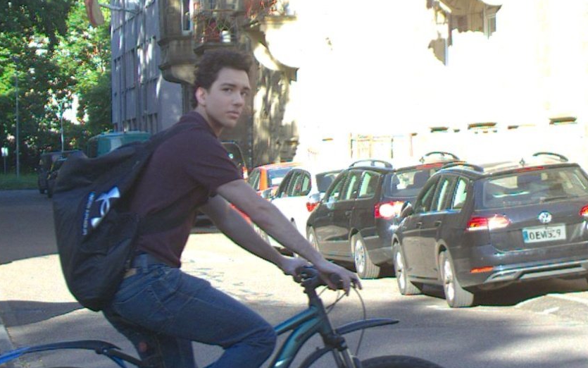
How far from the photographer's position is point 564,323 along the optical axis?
74.0 ft

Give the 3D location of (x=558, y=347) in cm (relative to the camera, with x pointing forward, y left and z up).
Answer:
(1935, -211, -129)

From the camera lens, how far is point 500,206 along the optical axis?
79.4ft

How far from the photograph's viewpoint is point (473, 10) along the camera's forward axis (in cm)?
3858

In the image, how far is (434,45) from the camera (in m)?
52.1

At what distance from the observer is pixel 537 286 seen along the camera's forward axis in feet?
87.5

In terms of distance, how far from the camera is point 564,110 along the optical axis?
115 feet

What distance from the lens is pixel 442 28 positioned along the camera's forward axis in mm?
43372

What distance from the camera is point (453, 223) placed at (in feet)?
83.4

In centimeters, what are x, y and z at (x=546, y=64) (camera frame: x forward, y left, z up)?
(3535, -370, 174)

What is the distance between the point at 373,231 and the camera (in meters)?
31.1
